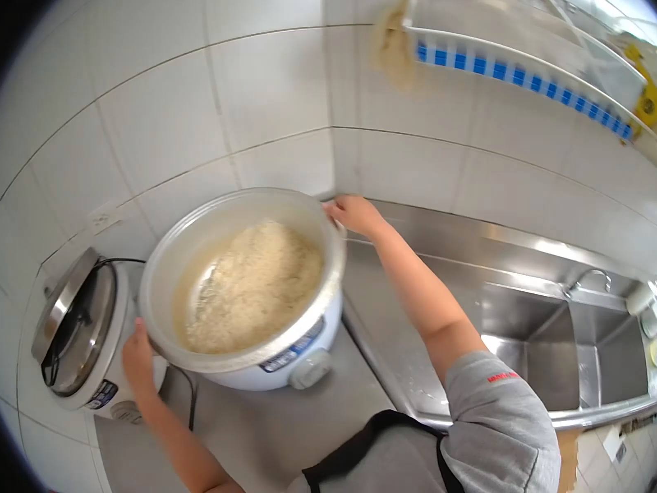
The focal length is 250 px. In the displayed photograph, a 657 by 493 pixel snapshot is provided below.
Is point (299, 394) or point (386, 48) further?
point (299, 394)

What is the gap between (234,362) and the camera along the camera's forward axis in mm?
306

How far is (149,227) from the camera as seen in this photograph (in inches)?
24.18

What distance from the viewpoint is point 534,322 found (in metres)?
0.748

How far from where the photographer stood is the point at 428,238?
1190 mm

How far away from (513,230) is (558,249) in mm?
191

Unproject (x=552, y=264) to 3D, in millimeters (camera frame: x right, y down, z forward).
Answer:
(811, 62, 643)

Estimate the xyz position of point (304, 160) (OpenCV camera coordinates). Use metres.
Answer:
(-0.073, -0.252, 0.706)

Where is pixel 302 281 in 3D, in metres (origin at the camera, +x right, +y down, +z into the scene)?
(-0.062, 0.080, 0.582)

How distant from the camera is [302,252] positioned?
2.058 ft

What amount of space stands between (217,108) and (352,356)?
2.263 feet

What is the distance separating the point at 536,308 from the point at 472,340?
30.87 inches

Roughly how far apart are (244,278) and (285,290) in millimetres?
104

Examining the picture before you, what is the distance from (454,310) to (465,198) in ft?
1.570

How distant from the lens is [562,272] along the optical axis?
2.028 feet

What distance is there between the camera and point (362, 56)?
1.581 ft

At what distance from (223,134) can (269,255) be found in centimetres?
33.1

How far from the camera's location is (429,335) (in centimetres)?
34.8

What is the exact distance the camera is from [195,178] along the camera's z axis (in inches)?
23.51
